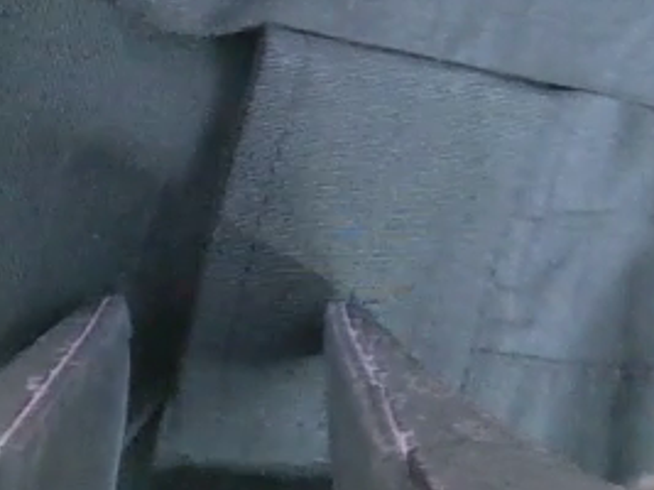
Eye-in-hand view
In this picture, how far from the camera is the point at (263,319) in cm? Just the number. 14.9
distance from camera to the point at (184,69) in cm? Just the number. 13.5
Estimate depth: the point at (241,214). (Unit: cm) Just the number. 14.1
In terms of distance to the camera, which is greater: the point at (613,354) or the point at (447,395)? point at (613,354)
